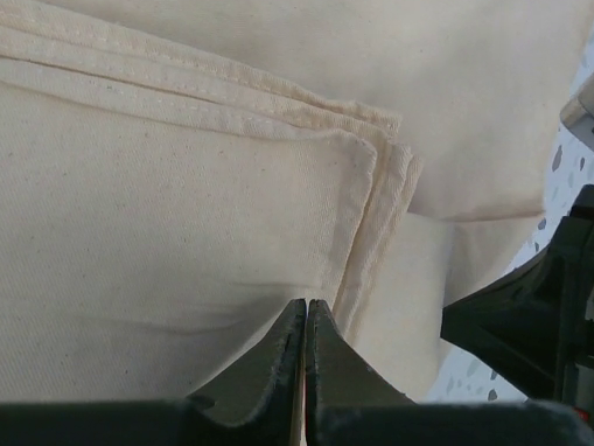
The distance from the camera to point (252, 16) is 7.3 inches.
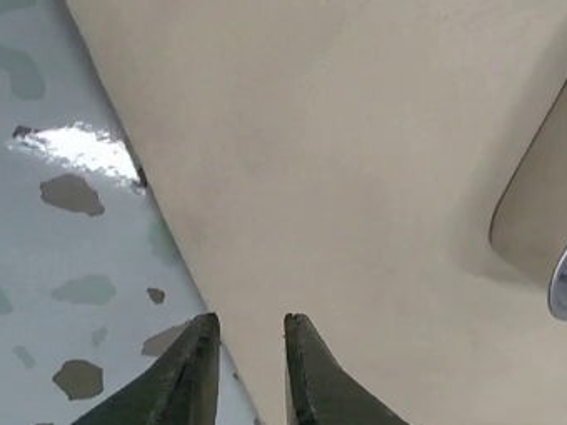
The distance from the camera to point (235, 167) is 8.6 inches.
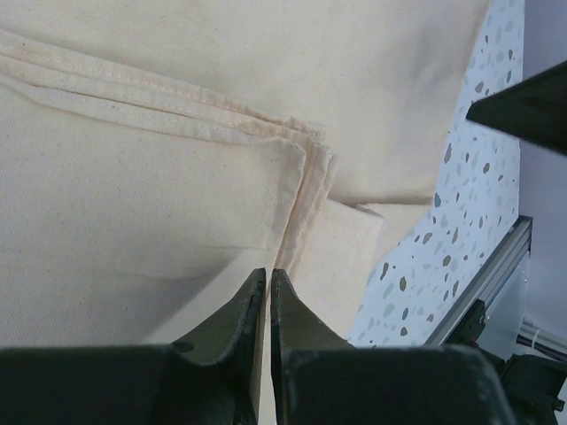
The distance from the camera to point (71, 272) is 5.4 inches.
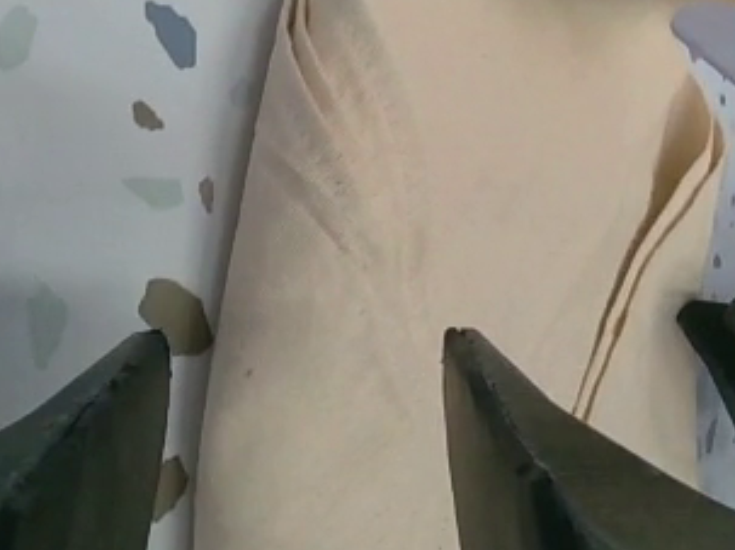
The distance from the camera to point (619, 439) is 14.2 inches.
